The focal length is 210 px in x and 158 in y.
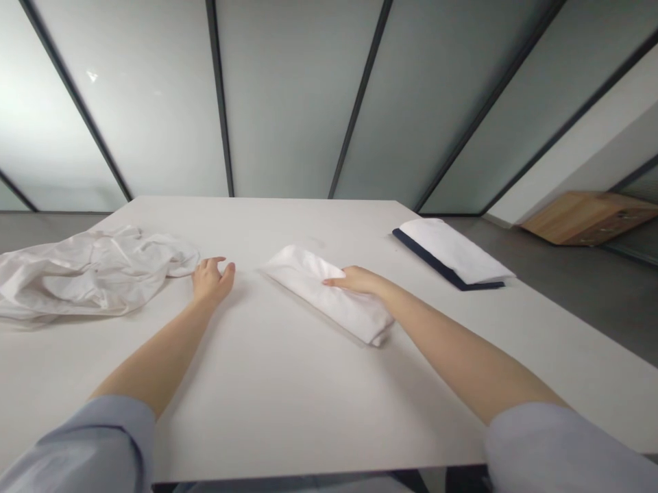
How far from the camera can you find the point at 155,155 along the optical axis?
58.56 inches

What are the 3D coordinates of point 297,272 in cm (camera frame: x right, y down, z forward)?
(-7.3, 7.8, 47.9)

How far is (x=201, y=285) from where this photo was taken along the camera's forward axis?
36.5 centimetres

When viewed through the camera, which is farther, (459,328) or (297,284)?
(297,284)

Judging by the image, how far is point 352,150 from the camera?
197.8 cm

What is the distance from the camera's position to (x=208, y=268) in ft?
1.26

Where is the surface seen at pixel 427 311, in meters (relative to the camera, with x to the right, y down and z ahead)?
(0.142, 0.130, 0.369)

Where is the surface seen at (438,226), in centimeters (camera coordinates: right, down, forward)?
(30.7, -7.8, 73.0)

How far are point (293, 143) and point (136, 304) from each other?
1.91 m

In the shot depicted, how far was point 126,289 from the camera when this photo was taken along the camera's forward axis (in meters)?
0.34

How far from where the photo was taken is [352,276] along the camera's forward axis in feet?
1.51

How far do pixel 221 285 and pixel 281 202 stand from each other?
1.866 feet

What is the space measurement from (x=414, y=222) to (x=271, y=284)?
52.1cm

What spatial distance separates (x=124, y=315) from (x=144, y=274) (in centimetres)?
11.1

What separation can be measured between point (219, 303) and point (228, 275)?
71 mm

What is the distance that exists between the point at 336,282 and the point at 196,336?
11.37 inches

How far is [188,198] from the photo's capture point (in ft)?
2.46

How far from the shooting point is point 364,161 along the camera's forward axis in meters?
2.10

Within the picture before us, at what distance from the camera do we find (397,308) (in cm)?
38.6
